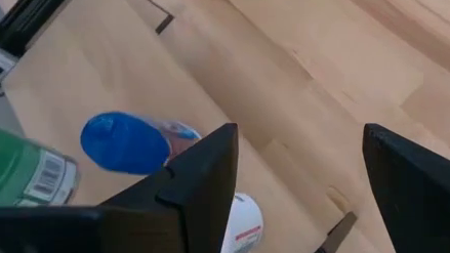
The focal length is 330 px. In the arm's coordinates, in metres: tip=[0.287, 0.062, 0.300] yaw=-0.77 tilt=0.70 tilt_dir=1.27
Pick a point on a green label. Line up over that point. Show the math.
Green label: at (0, 165)
Where the gripper would land: (377, 155)
Error right in the image: about -0.231 m
Error up in the image: about -0.011 m
Image right, in the arm's axes = (cos(yaw), sin(yaw)) = (cos(-0.77), sin(-0.77)) = (0.718, -0.696)
Image up, in the arm's axes = (-sin(yaw), cos(yaw)) = (0.696, 0.718)
Move = error right * image right + error up * image up = -0.231 * (0.718, -0.696) + (-0.011) * (0.696, 0.718) = (-0.174, 0.153) m
New position = tip + move = (0.287, 0.062) + (-0.174, 0.153) = (0.113, 0.215) m
Distance to move = sqrt((-0.174)^2 + 0.153^2) = 0.232 m
Lined up before the move (within 0.02 m)? 0.232 >= 0.02, so no
